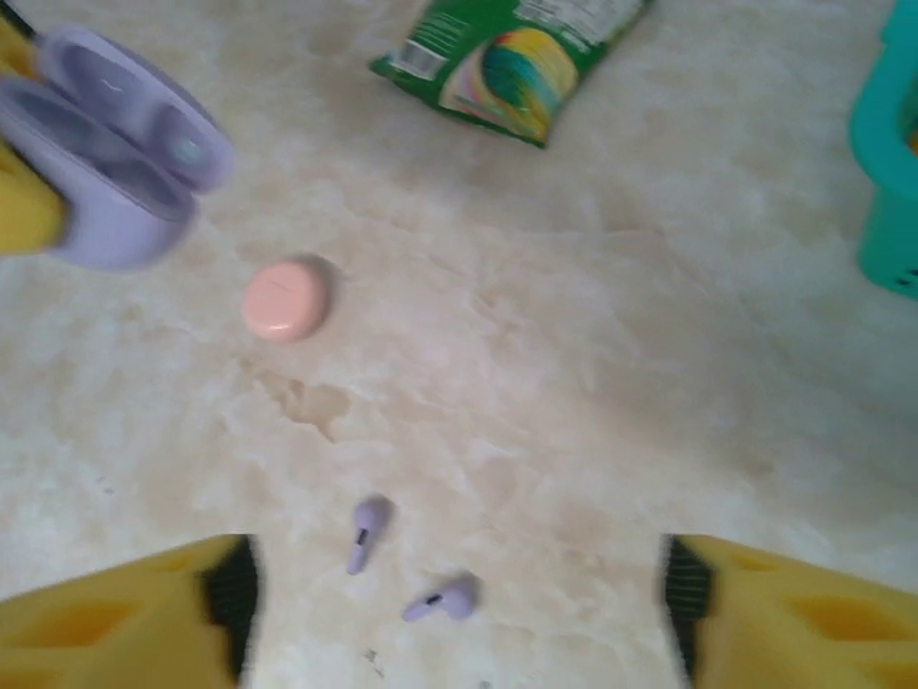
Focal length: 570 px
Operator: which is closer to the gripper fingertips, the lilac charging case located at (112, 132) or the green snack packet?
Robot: the lilac charging case
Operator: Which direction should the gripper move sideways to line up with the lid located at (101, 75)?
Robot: left
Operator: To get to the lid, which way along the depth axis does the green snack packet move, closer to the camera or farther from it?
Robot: closer
